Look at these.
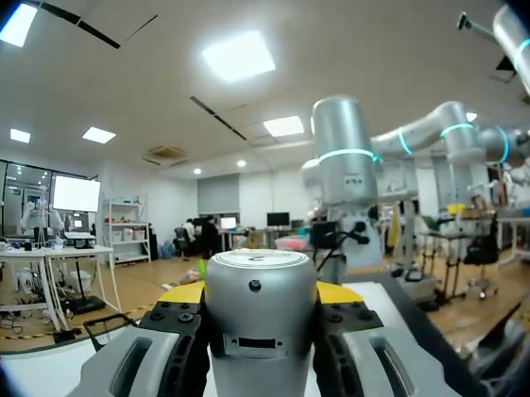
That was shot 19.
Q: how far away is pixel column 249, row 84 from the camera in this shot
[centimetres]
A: 220cm
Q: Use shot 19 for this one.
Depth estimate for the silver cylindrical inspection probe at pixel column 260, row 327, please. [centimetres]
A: 7cm
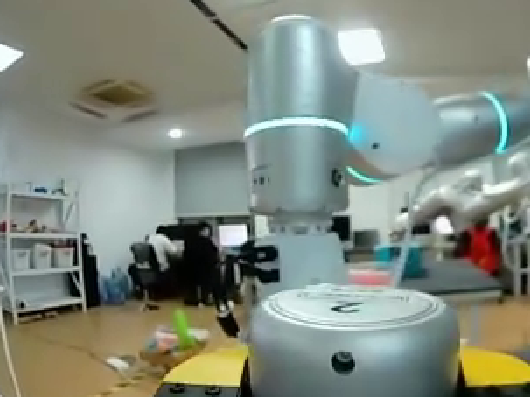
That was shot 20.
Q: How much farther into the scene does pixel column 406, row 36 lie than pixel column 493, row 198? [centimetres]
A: 151cm
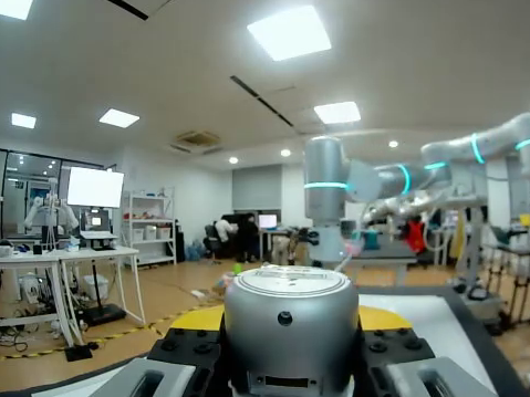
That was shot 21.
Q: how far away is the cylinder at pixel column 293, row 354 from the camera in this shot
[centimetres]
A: 6cm
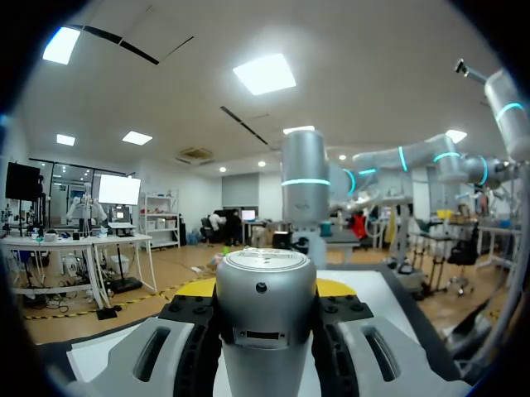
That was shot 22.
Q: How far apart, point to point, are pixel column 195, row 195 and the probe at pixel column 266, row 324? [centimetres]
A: 583cm
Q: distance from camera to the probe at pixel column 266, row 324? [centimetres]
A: 7cm
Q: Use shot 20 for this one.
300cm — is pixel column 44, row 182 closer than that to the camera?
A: no
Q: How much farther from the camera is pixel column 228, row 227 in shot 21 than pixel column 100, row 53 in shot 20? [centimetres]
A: 245cm
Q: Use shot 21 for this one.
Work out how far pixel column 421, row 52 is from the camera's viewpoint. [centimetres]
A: 162cm
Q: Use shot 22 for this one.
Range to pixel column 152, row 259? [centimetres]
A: 299cm
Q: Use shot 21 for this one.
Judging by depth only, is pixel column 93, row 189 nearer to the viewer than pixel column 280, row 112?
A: yes
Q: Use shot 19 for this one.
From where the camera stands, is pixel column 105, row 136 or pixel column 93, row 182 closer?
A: pixel column 93, row 182
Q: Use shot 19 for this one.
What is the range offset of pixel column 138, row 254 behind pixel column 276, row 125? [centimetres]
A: 82cm
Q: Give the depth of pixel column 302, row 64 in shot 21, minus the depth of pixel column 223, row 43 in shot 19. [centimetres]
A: 80cm
